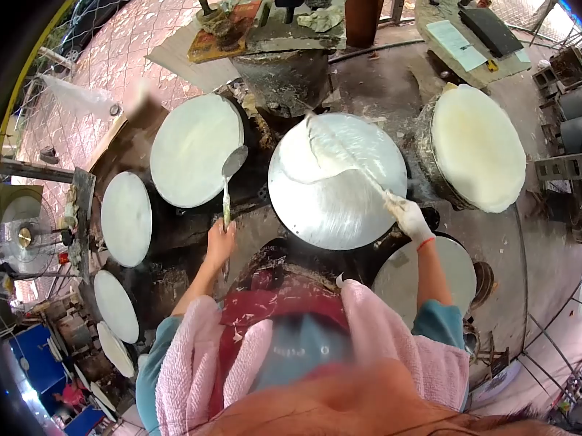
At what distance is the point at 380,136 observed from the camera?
575 mm

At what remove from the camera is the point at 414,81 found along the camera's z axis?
49.96 inches

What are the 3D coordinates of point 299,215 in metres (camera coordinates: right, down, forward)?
(0.023, -0.007, 0.614)

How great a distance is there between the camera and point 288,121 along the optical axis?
121.1 centimetres

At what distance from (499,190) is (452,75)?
3.703ft

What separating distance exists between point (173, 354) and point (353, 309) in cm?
25.0

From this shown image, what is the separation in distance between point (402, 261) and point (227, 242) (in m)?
0.477

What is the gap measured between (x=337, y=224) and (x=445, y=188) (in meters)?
0.342

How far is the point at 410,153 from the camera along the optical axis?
730 millimetres

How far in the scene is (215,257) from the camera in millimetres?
467

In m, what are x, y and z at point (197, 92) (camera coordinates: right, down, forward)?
(-0.810, -1.058, 1.557)

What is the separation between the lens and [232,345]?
225 mm

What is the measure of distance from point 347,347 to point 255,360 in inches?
4.41

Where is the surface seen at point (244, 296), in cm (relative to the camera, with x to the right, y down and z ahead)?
(-7.9, 12.9, 35.2)

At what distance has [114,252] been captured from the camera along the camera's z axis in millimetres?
730

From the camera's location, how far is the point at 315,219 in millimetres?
606

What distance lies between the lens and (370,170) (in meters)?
0.577

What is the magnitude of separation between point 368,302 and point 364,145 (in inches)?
17.11
